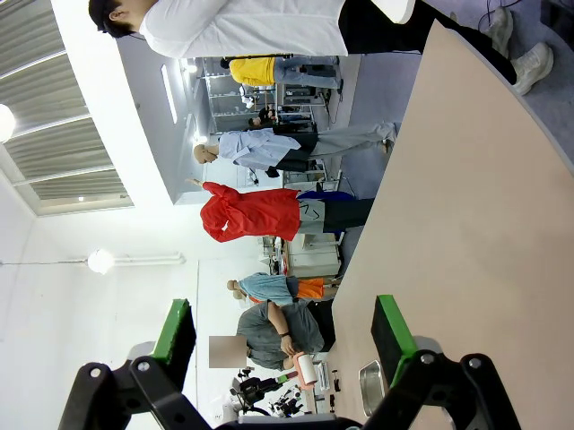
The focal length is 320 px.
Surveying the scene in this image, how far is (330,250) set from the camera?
4931mm

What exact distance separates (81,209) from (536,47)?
545.3 cm

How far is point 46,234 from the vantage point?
4315mm

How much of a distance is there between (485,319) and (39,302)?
17.482ft

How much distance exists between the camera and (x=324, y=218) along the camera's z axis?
100.91 inches

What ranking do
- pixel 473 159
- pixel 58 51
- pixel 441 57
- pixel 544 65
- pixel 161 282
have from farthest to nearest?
pixel 161 282, pixel 58 51, pixel 544 65, pixel 441 57, pixel 473 159

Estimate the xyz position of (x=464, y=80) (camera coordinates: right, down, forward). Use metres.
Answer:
(0.230, -0.183, 0.353)

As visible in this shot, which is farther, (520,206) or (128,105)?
(128,105)

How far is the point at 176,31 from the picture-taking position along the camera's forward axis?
2.732 ft

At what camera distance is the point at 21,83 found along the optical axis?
2610 mm

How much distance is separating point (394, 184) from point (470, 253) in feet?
0.90

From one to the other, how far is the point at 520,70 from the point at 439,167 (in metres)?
1.10

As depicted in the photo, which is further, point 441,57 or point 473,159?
point 441,57

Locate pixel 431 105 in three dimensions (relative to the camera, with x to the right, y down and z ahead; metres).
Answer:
(0.223, -0.177, 0.448)

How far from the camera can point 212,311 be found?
18.616 feet

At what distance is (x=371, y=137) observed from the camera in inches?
93.40

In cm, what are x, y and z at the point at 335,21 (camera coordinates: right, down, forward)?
(14.7, -60.5, 85.9)

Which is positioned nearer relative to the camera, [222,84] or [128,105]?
[128,105]

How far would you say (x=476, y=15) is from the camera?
4.007 ft

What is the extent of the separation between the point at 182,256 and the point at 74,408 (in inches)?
239.81

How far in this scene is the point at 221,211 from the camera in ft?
8.91

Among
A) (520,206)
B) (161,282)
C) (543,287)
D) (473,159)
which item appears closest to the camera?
(543,287)

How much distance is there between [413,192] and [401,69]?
209.9 centimetres
